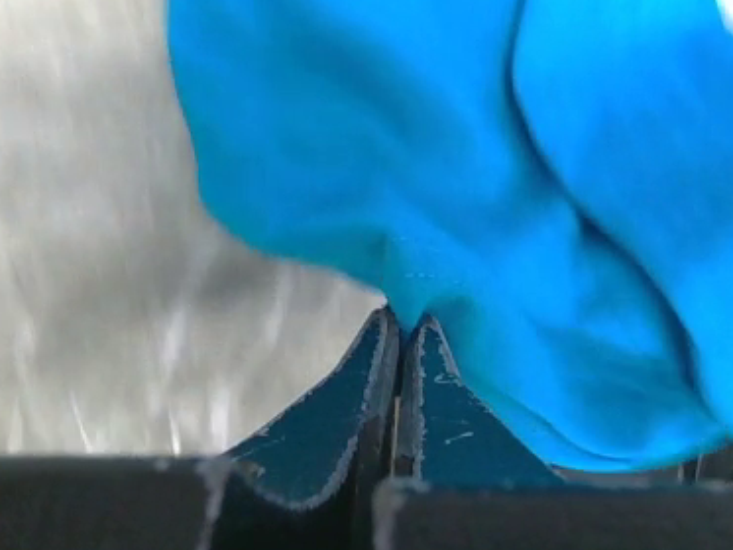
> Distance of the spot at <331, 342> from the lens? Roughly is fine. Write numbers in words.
Twenty-five centimetres.
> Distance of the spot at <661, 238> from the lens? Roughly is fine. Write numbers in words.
Twenty-three centimetres.
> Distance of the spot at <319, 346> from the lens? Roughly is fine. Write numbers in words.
Twenty-four centimetres.
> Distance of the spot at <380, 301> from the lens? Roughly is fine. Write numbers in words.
Twenty-five centimetres.
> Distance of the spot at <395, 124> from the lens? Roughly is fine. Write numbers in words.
Twenty-two centimetres.
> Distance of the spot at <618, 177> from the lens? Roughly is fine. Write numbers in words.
Twenty-four centimetres.
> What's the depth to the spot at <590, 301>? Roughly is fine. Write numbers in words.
Twenty-three centimetres.
